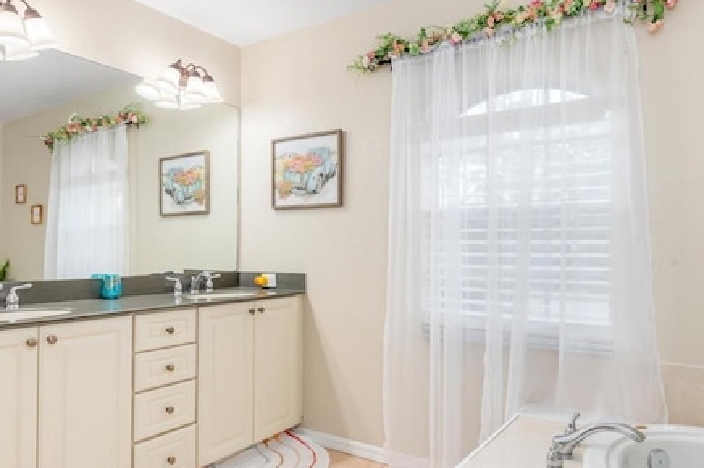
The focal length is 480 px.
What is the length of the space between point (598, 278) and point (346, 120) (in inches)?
63.9

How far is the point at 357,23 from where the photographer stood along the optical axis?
9.18 ft

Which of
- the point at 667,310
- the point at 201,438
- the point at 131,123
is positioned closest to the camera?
the point at 667,310

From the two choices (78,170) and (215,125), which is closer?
(78,170)

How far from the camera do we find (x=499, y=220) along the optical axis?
218 cm

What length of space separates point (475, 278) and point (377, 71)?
128 cm

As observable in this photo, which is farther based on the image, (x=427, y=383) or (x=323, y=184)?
(x=323, y=184)

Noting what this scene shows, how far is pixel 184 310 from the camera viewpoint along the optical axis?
7.71ft

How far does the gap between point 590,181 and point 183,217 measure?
2336mm

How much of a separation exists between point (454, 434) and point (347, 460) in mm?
718

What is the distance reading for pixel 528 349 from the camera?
6.99 feet

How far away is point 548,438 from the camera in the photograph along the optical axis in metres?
1.71

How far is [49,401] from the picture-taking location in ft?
6.11

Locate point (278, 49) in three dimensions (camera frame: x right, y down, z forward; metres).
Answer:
(-0.46, -1.18, 3.16)

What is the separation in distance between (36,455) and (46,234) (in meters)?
1.06

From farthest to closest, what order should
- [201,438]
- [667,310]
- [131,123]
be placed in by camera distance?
[131,123]
[201,438]
[667,310]

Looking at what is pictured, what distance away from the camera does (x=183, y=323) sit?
234 cm

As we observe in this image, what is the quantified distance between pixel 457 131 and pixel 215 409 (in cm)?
183

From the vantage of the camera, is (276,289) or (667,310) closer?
(667,310)

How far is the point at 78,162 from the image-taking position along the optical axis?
2.61 meters

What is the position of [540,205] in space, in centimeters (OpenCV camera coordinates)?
(83, -12, 207)

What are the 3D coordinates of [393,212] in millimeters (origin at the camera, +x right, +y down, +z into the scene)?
(224, -114, 2540)

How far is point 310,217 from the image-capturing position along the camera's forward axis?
2978 millimetres
